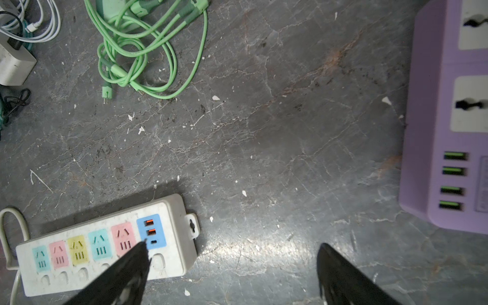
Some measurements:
If horizontal pixel positions are counted from the image's left edge, is the white power strip at x=100, y=248's value smaller or larger than the gripper's?
A) smaller B) larger
Answer: A)
If the goal is to get the purple power strip at x=432, y=132 nearer the photo's vertical midline, should I tap its right or left side?
A) right B) left
Answer: A)
In a frame centered on the purple power strip at x=432, y=132 with image x pointing right, is the x coordinate of the white power strip at x=100, y=248 positive or negative?
A) negative B) positive
Answer: A)
To crop the white power strip at x=100, y=248 out of the photo while keeping the purple power strip at x=432, y=132, which edge should you trim from: bottom or top?
A) top B) bottom
Answer: B)
Suppose a depth sensor read the white power strip at x=100, y=248 as exactly as far away as the purple power strip at x=432, y=132, and the reading for the purple power strip at x=432, y=132 was accurate. Was the reading for the white power strip at x=100, y=248 too low or too high?
A) too low B) too high
Answer: A)
Flicking between left and right images of a stereo camera here, which would appear to jump more: the white power strip at x=100, y=248 or the purple power strip at x=432, y=132?
A) the purple power strip B) the white power strip
Answer: A)
